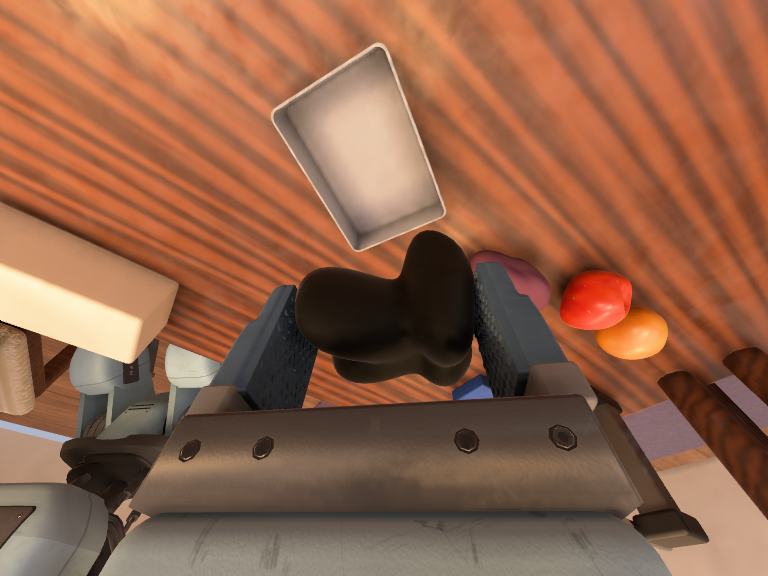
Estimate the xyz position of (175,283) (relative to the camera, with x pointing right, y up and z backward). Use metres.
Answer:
(-0.349, 0.008, -0.477)

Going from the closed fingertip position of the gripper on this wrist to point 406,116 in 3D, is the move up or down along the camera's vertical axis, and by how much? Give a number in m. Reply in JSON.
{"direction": "up", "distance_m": 0.201}

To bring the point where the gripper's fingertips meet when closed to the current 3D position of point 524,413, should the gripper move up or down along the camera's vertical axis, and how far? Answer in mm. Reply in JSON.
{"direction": "down", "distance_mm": 17}

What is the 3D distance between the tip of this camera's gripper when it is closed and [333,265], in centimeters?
33.7

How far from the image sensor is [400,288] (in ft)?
0.422

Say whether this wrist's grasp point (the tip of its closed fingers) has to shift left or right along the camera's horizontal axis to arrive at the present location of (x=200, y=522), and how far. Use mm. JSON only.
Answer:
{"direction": "left", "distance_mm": 37}

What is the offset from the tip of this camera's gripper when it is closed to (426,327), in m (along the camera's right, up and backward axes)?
(0.014, -0.006, 0.026)

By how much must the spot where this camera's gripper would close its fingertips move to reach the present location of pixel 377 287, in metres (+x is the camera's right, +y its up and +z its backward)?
(-0.005, 0.009, 0.009)

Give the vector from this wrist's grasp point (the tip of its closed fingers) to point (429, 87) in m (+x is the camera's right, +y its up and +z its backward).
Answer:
(0.047, 0.224, -0.175)

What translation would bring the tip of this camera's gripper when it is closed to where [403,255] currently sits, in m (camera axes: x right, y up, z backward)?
(0.028, 0.059, -0.307)

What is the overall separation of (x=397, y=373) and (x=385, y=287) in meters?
0.043

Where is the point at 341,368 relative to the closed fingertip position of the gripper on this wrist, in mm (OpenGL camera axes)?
(-23, -31, -9)

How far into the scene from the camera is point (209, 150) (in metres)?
0.354

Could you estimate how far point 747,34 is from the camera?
27.2cm

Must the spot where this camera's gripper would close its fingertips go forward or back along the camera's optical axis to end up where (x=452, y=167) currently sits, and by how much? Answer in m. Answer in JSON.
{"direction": "forward", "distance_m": 0.225}

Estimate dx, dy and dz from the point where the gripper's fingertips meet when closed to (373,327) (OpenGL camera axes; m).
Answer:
(-0.006, -0.006, 0.024)

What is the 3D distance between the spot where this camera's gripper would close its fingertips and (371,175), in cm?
27.7

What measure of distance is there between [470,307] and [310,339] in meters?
0.060

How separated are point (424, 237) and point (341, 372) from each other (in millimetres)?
76

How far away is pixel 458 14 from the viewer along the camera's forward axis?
27.1 cm
